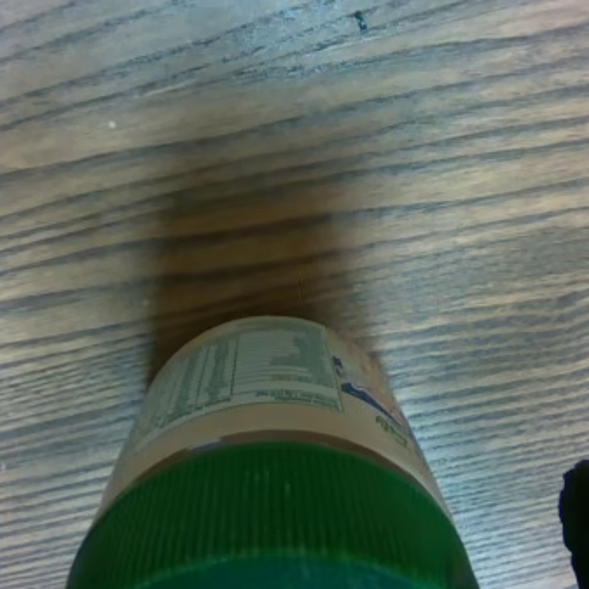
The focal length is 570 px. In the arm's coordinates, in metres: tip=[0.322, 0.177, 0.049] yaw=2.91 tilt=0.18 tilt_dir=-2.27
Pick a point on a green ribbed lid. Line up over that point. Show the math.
Green ribbed lid: pixel (268, 518)
Going straight down, the gripper lands at: (275, 353)
Gap right in the image ≈ -0.005 m
Gap up in the image ≈ 0.010 m (as if seen from straight overhead; perspective puts the point's pixel below the landing spot)
Image right, in the arm's axes = (cos(yaw), sin(yaw)) = (cos(2.91), sin(2.91)) = (-0.973, 0.230)
Image up, in the arm's axes = (-sin(yaw), cos(yaw)) = (-0.230, -0.973)
Move = gap right × image right + gap up × image up = -0.005 × (-0.973, 0.230) + 0.010 × (-0.230, -0.973) = (0.003, -0.011) m
Target = tip + move = (0.322, 0.177) + (0.003, -0.011) = (0.325, 0.166) m
Distance to move = √(0.003² + (-0.011)²) = 0.011 m
Lined up before moving (within 0.02 m)? 0.011 < 0.02, so yes
